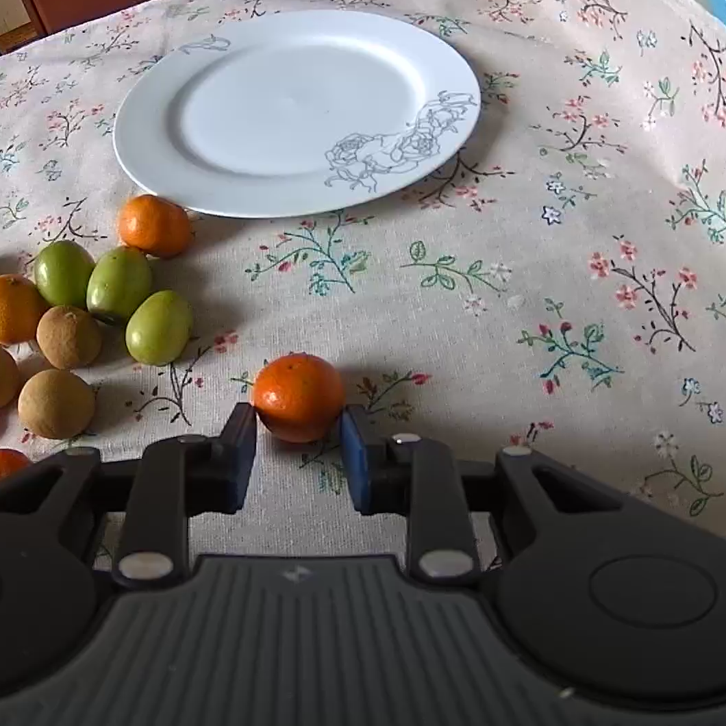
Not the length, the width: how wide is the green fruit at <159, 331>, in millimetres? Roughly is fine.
The green fruit at <159, 331>: about 30 mm.
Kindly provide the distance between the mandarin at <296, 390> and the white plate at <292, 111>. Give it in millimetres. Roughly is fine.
approx 178 mm
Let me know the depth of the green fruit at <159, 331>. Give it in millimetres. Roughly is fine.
187 mm.
